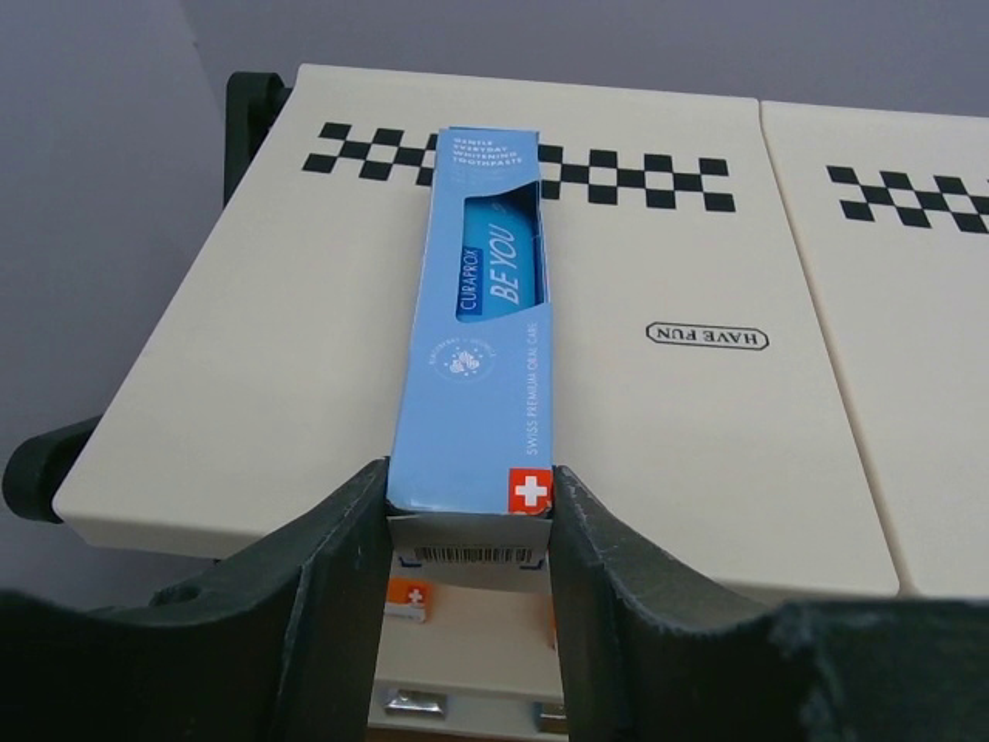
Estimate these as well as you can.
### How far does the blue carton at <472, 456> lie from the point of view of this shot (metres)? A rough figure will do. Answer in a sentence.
The distance between the lens and the blue carton at <472, 456> is 0.13 metres.

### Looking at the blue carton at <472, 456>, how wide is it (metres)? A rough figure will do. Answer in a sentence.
The physical width of the blue carton at <472, 456> comes out to 0.04 metres.

